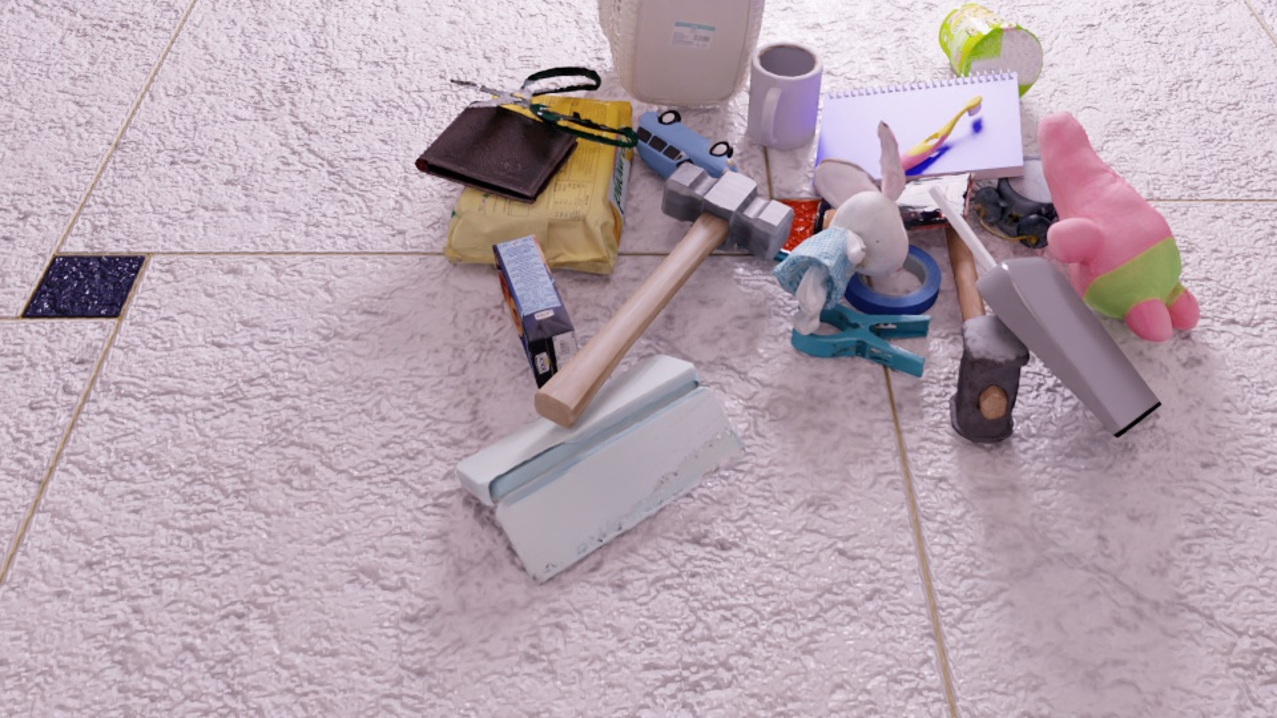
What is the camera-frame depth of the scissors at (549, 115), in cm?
119.5
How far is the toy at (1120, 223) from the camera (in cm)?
112.2
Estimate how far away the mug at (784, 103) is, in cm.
128.5
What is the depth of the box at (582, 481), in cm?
95.1
